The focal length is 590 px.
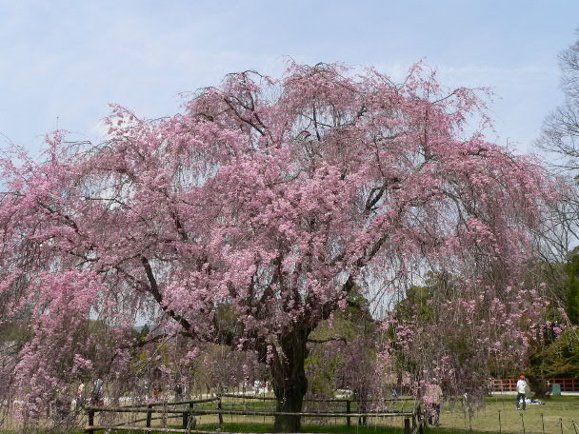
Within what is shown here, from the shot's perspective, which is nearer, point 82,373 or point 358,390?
point 82,373

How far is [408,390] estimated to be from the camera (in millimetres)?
8586

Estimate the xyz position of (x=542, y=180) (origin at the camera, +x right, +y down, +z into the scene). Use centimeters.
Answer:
(378, -55, 888)

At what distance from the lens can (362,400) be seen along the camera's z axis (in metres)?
9.93

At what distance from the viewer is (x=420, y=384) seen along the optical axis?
786cm

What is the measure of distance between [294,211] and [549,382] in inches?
919

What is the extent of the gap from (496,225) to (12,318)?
7075 mm

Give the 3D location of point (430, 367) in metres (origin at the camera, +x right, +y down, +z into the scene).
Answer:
(1.92, 2.05, 8.05)

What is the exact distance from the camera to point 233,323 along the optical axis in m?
8.59

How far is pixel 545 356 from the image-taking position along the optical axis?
74.0ft

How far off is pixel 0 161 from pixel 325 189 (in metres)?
5.29

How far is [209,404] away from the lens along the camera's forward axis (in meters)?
14.2

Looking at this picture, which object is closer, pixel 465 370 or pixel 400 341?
pixel 400 341

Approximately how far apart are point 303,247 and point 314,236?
0.47 metres

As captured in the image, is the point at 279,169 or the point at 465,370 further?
the point at 465,370

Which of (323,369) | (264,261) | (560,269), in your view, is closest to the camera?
(264,261)

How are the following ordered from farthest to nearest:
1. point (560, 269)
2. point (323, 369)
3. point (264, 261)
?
point (323, 369) → point (560, 269) → point (264, 261)

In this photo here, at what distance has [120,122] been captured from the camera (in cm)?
967

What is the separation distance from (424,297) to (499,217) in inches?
60.2

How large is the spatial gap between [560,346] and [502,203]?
49.0 ft

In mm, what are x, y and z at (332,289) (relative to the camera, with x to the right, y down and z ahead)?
(609, 1023, 8344)

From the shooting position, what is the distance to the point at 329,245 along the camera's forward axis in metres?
8.42

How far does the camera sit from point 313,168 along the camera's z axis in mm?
9344
